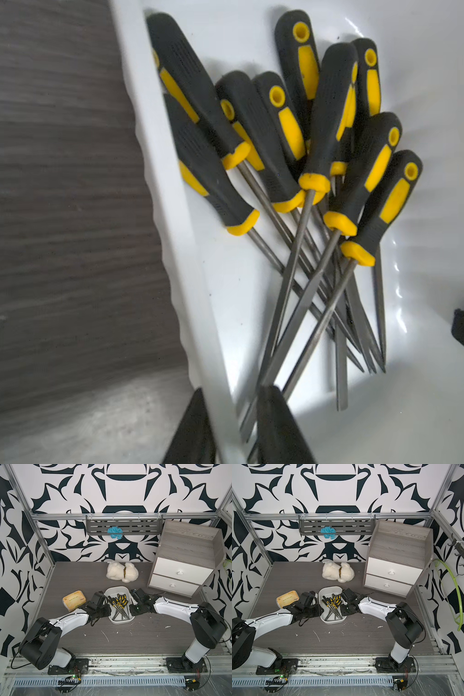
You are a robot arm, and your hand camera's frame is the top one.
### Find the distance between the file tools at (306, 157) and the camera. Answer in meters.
Around 0.139 meters.

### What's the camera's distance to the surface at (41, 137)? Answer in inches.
Around 4.3 inches.

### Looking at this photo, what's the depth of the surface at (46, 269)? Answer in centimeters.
Around 10.9 centimeters.

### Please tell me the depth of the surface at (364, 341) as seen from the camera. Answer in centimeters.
Around 16.4 centimeters.

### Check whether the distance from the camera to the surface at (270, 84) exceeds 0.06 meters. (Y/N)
Y.

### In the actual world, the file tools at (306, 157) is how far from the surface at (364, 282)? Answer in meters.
Around 0.079 meters.

